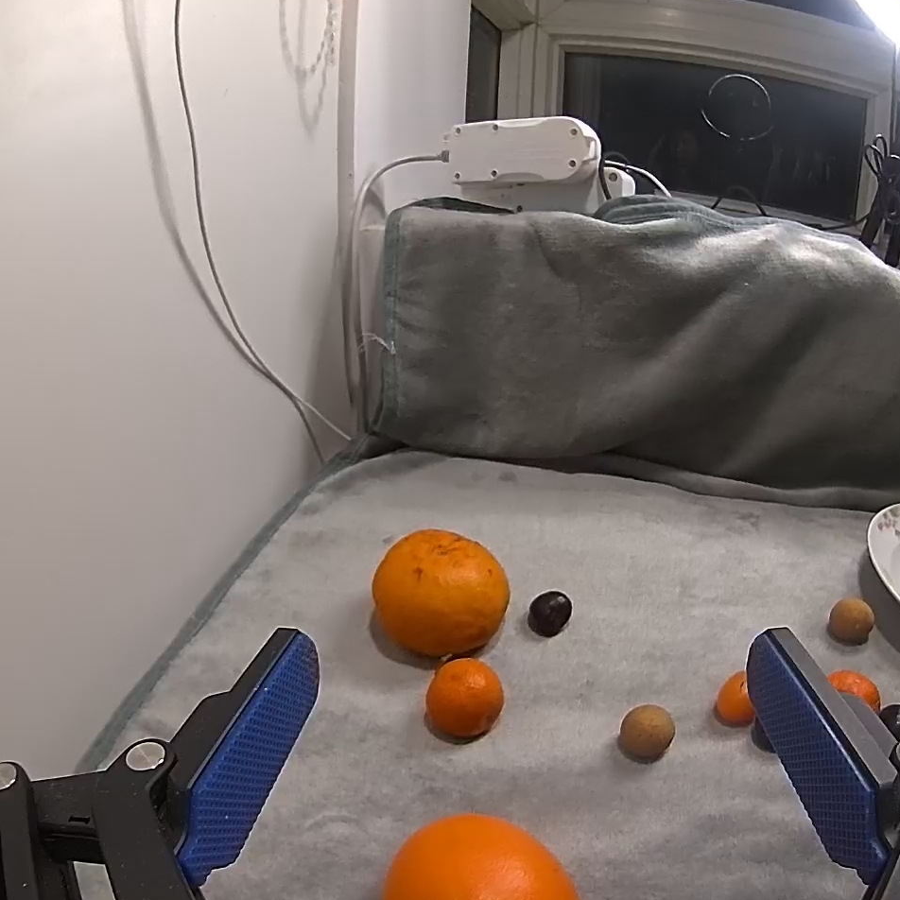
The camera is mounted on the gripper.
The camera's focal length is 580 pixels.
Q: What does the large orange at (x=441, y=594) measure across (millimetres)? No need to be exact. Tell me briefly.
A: To fit around the large orange at (x=441, y=594), the fingers should spread 69 millimeters.
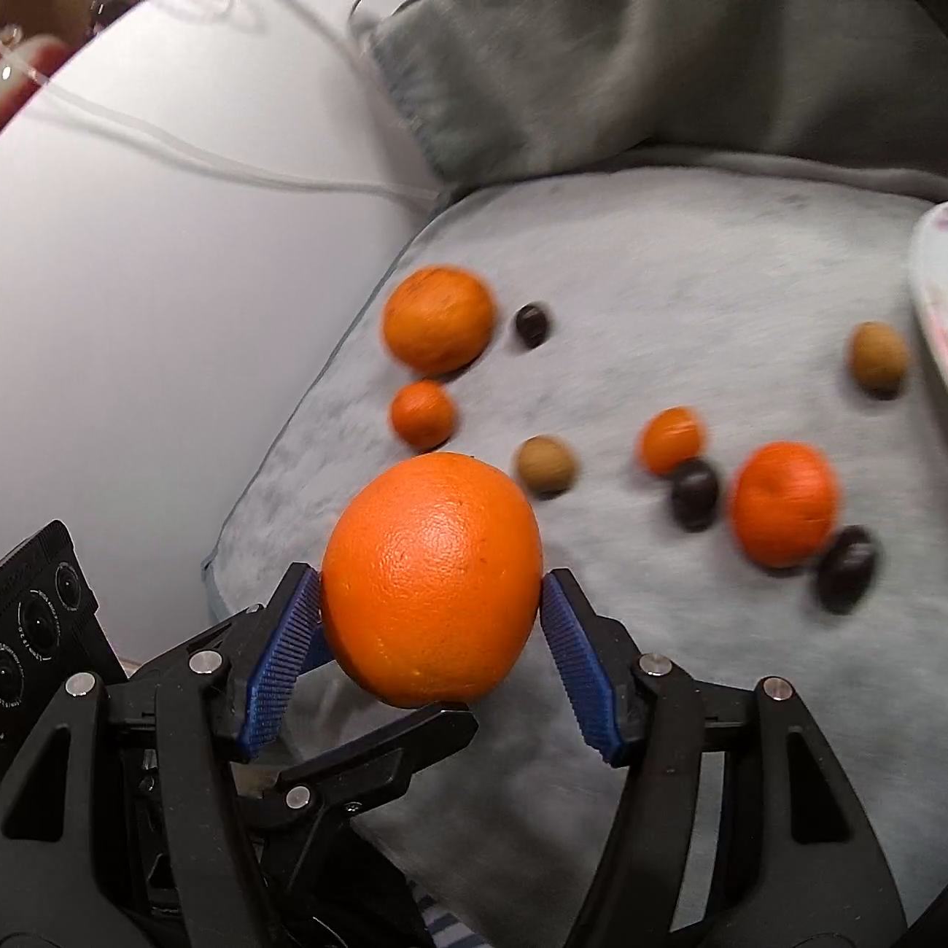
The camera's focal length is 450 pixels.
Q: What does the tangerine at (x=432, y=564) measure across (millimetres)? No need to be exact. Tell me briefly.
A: To fit around the tangerine at (x=432, y=564), the fingers should spread 57 millimeters.
